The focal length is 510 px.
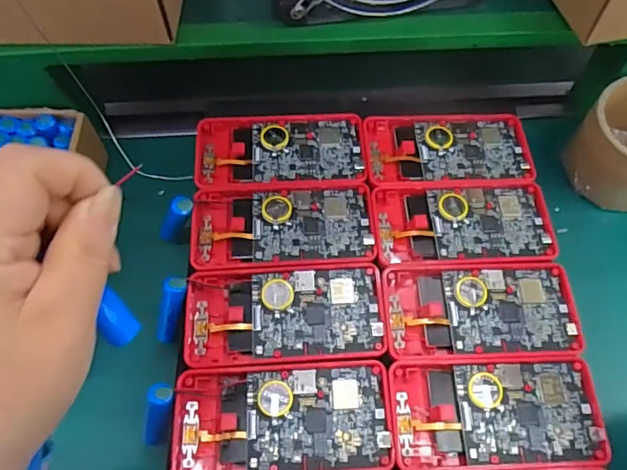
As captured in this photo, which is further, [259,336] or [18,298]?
[259,336]

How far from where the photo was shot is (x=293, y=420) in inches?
11.42

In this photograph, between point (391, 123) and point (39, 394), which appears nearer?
point (39, 394)

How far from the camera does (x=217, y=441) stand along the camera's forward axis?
0.948 feet

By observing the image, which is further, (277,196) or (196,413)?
(277,196)

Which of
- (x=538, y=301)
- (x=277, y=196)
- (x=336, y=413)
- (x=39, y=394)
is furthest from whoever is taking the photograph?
(x=277, y=196)

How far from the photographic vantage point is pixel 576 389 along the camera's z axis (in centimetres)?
29.9

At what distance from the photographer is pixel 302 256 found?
338mm

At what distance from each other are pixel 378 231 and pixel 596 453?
0.607 ft

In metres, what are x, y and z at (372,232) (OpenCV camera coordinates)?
(0.040, -0.001, 0.348)

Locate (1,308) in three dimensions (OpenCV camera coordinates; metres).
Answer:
(-0.100, 0.024, 0.166)

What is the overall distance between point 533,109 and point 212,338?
366mm

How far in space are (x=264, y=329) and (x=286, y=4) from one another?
8.25 inches

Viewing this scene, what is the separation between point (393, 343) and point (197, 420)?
0.409 feet

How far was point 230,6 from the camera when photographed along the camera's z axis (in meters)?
0.517

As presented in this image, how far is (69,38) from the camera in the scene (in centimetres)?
31.9

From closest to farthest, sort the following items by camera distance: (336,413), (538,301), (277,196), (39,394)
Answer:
(39,394)
(336,413)
(538,301)
(277,196)

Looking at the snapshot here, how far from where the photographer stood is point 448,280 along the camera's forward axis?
0.329m

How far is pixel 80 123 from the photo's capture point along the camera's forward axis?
1.246 feet

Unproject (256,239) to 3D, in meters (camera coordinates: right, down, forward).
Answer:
(-0.038, 0.003, 0.343)

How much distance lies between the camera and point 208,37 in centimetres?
34.6

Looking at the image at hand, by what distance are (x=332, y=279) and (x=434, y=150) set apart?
0.131 meters

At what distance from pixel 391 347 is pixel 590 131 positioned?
0.232m
